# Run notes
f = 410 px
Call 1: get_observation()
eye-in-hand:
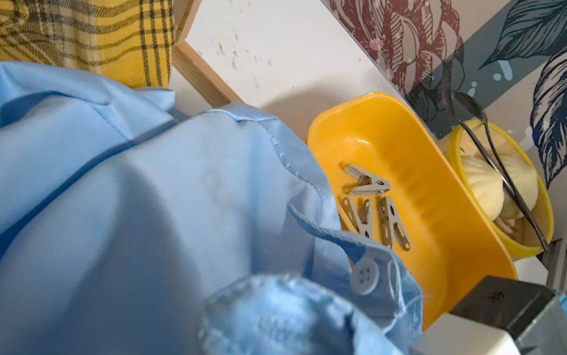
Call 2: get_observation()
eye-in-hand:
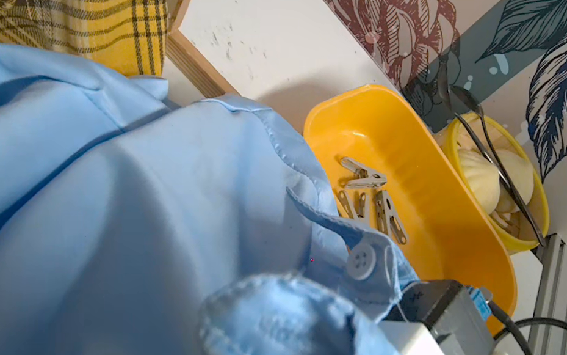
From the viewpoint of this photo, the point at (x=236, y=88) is 0.407 metres away.
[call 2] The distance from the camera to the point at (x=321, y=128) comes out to 0.400 metres.
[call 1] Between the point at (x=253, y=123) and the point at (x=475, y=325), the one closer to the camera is the point at (x=475, y=325).
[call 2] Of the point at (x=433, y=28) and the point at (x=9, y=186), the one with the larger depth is the point at (x=433, y=28).
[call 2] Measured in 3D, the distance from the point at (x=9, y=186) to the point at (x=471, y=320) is 0.174 metres.
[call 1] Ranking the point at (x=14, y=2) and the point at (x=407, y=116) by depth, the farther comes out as the point at (x=407, y=116).
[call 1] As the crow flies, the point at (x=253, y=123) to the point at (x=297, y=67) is 0.274 metres.
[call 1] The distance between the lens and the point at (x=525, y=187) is 0.472 metres.
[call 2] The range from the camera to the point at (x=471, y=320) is 0.145 metres.
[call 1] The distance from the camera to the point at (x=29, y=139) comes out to 0.163 metres.
